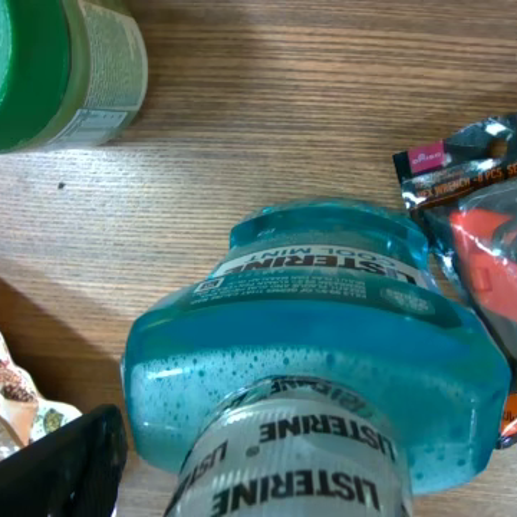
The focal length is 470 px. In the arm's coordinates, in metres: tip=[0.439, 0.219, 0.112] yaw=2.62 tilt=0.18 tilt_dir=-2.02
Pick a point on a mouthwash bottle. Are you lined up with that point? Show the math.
Mouthwash bottle: pixel (320, 309)
Spot straight below the gripper: (332, 267)
Offset right in the image: about -0.001 m
Offset up in the image: about 0.027 m, ignoring height (the point only appears below the landing spot because of the viewpoint)
Image right, in the arm's axes = (cos(yaw), sin(yaw)) = (cos(2.62), sin(2.62)) = (-0.867, 0.498)
Image up, in the arm's axes = (-sin(yaw), cos(yaw)) = (-0.498, -0.867)
Move = offset right * image right + offset up * image up = -0.001 * (-0.867, 0.498) + 0.027 * (-0.498, -0.867) = (-0.013, -0.024) m
Goal = tip + move = (0.439, 0.219) + (-0.013, -0.024) = (0.426, 0.195) m
Distance to move = sqrt((-0.013)^2 + (-0.024)^2) = 0.027 m
Lined up (within 0.02 m)? 0.027 >= 0.02, so no
